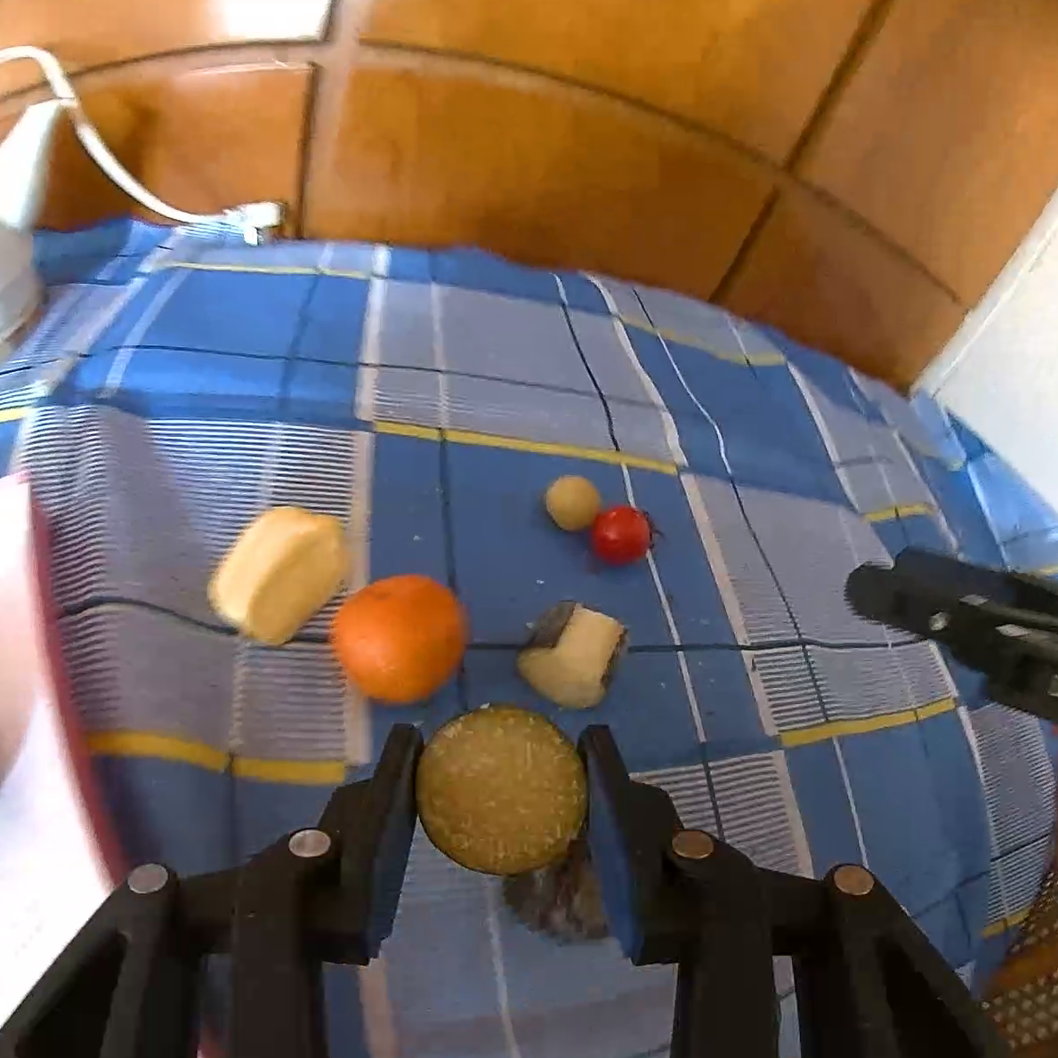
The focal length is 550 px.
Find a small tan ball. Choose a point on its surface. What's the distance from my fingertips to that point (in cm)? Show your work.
Where the fingertips would meet: at (496, 738), depth ≈ 13.1 cm
Small tan ball: at (571, 503), depth ≈ 23.4 cm
Ahead = object depth − fingertip depth = 23.4 − 13.1 = 10.3 cm
Right of the fingertips ≈ 3.2 cm
Down from the fingertips ≈ -7.5 cm
Straight-line distance = √(ahead² + right² + down²) = √(10.3² + 3.2² + (-7.5)²) = 13.1 cm
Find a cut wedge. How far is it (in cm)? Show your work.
Location: (574, 654)
Edges: (548, 701), (592, 608)
Size in pixels = √((592 − 548)² + (701 − 608)²) = 103 px
Physical size ≈ 3.6 cm
Depth = focal length × physical size ÷ size in pixels = 550 × 3.6 ÷ 103 = 19.2 cm
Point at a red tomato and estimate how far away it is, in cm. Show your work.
Location: (620, 534)
Edges: (588, 536), (652, 536)
Size in pixels = 652 − 588 = 64 px
Physical size ≈ 2.9 cm
Depth = focal length × physical size ÷ size in pixels = 550 × 2.9 ÷ 64 = 24.9 cm
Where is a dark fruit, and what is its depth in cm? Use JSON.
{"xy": [561, 897], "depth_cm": 13.6}
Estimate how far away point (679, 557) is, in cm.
25.5
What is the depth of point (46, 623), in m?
0.130
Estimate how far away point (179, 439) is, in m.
0.207
